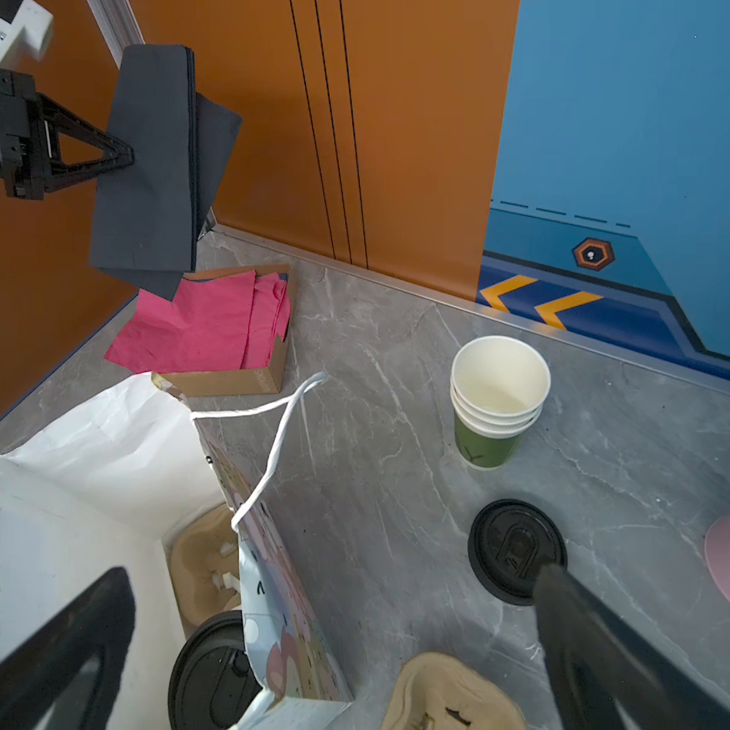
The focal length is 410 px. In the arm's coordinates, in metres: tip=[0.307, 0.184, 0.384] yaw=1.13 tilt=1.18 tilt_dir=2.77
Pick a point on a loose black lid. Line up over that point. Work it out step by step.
Loose black lid: at (515, 550)
Where the gripper would land: (397, 691)
Gap right in the picture ~ 0.122 m
Gap up in the picture ~ 0.103 m
Picture right, in the arm's axes = (cos(yaw), sin(yaw)) = (cos(1.13), sin(1.13)) = (0.427, 0.904)
Picture up, in the arm's axes = (-sin(yaw), cos(yaw)) = (-0.904, 0.427)
Move = gap right * picture right + gap up * picture up = 0.122 * (0.427, 0.904) + 0.103 * (-0.904, 0.427) = (-0.041, 0.154) m
New position = tip + move = (0.307, 0.184) + (-0.041, 0.154) = (0.266, 0.338) m
Length of the move = sqrt((-0.041)**2 + 0.154**2) = 0.159 m
Lined up before moving (within 0.02 m)? 0.159 >= 0.02, so no
